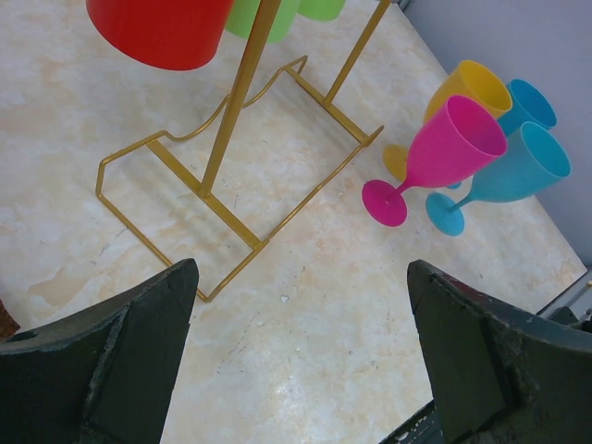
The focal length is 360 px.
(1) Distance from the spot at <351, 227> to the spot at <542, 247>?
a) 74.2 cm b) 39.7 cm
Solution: b
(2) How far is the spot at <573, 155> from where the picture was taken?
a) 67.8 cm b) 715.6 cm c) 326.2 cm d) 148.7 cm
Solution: a
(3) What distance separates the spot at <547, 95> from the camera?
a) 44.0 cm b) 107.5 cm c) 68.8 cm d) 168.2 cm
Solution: c
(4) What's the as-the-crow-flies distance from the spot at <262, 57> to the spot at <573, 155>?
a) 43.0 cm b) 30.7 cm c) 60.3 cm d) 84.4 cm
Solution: c
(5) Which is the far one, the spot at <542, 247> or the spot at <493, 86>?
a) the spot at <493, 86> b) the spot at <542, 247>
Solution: b
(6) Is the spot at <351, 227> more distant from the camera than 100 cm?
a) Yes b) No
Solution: b
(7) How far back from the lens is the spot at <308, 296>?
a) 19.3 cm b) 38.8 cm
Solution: b
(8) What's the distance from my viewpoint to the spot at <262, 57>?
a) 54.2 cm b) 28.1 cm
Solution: a
